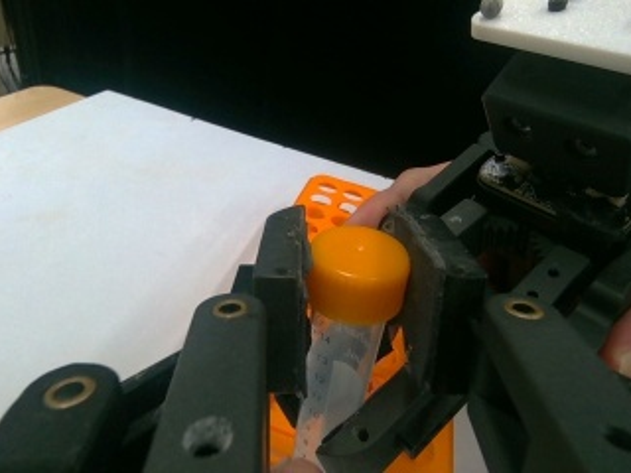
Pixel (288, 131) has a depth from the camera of 118 centimeters.
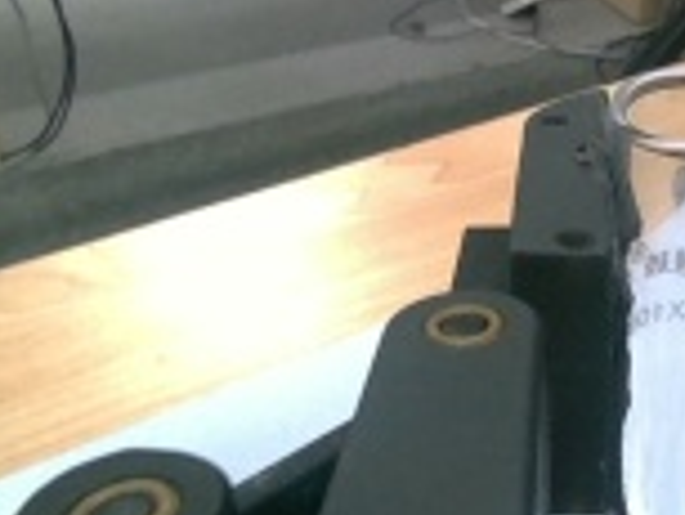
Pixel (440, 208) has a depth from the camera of 37 centimeters.
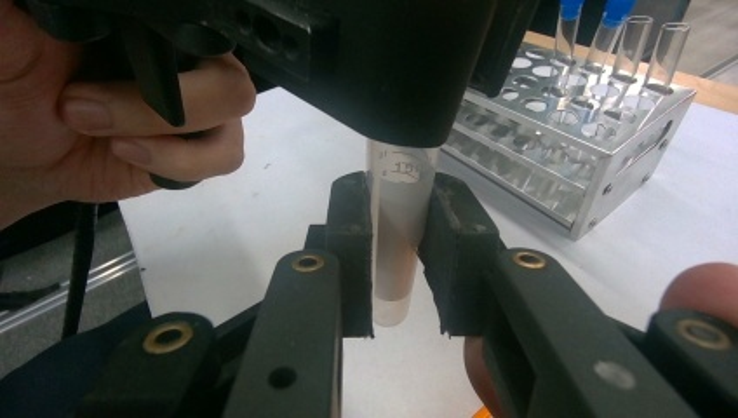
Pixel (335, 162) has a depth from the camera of 35 centimeters.
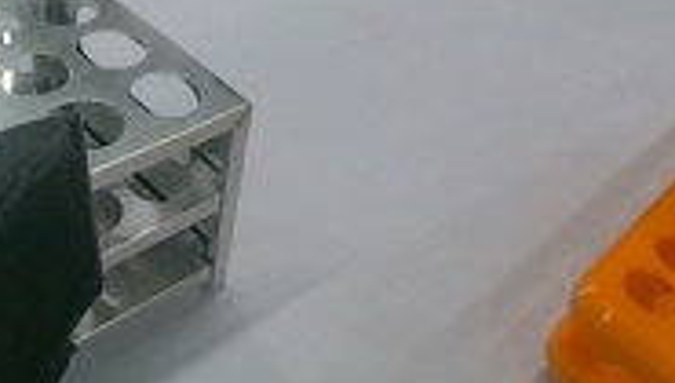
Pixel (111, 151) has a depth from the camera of 19 centimeters.
